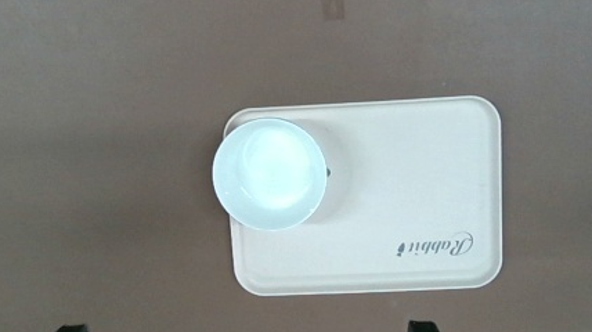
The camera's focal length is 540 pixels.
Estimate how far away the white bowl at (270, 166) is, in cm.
56.4
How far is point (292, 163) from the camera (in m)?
0.589
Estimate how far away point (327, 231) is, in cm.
61.5
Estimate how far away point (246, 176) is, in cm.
59.4
